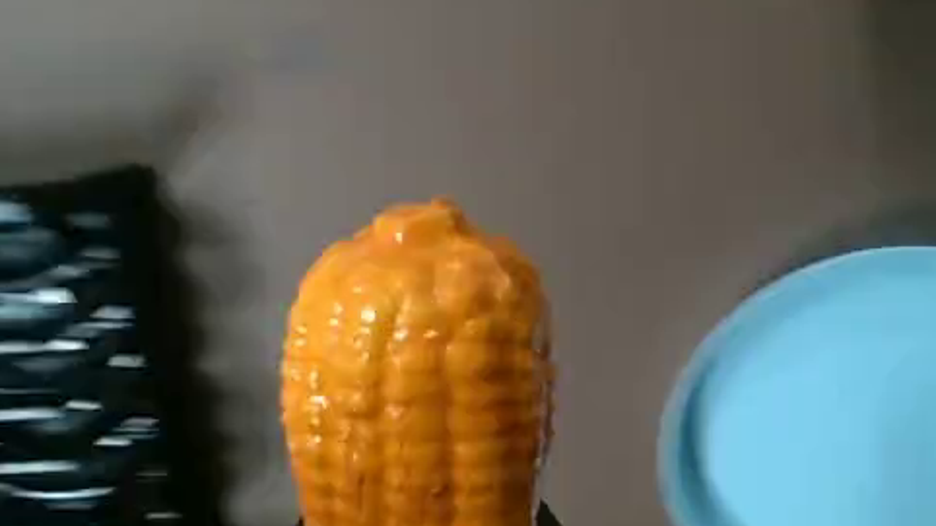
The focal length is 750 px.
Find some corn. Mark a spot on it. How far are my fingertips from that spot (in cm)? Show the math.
Where the fingertips would meet: at (439, 522), depth ≈ 15.6 cm
Corn: at (414, 352), depth ≈ 10.9 cm
Ahead = object depth − fingertip depth = 10.9 − 15.6 = -4.7 cm
Right of the fingertips ≈ -0.1 cm
Down from the fingertips ≈ -4.1 cm
Total distance = √(ahead² + right² + down²) = √((-4.7)² + (-0.1)² + (-4.1)²) = 6.2 cm
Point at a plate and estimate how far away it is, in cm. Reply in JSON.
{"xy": [880, 431], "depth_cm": 33.1}
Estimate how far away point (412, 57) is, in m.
0.311
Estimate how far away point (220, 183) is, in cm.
33.3
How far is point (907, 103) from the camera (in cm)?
29.6
